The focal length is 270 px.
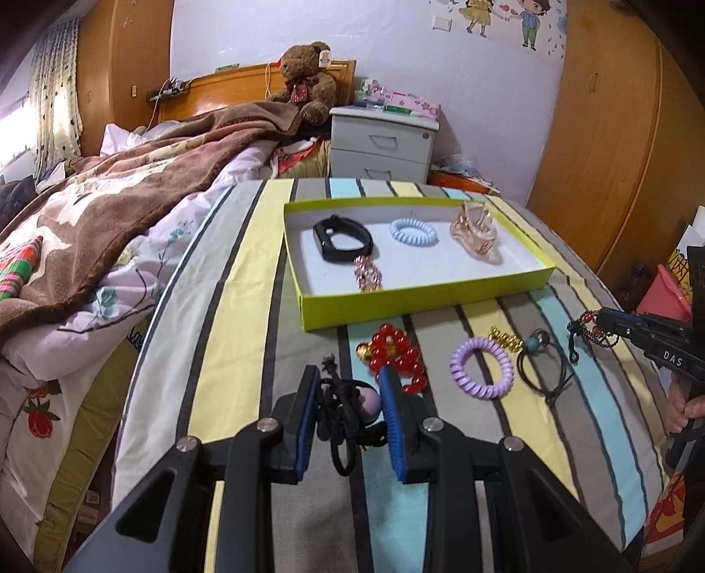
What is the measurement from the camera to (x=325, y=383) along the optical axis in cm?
11.4

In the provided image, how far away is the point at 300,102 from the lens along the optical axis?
2.991ft

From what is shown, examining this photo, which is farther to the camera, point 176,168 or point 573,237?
point 573,237

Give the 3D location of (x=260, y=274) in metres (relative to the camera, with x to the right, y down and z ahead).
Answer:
(-0.080, -0.025, 0.233)

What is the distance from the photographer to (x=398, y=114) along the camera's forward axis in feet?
2.81

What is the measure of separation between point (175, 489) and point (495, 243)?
380mm

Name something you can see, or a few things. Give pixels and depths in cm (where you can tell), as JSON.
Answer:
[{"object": "purple coil tie", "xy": [480, 368]}, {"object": "brown blanket", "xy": [111, 220]}, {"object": "green tray", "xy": [423, 299], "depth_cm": 20.3}, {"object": "blue coil tie", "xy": [413, 232]}, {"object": "pink bead", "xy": [369, 404], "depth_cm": 10.5}, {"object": "teddy bear", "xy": [304, 79], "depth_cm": 86.1}]

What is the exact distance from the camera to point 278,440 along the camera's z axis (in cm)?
7.1

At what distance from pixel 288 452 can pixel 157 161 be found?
113.7 cm

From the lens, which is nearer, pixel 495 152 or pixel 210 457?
pixel 210 457

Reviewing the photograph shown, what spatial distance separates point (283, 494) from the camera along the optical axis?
4.49 inches

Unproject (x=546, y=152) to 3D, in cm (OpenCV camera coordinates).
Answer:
(101.3, -77.3, 94.9)

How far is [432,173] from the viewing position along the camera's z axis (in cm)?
112.8

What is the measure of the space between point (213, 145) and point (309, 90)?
51.1 cm

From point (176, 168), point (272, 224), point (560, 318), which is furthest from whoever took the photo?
point (176, 168)

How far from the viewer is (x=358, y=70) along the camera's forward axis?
100.4 cm

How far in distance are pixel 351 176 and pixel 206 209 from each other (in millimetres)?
695

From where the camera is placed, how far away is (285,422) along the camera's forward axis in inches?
3.07
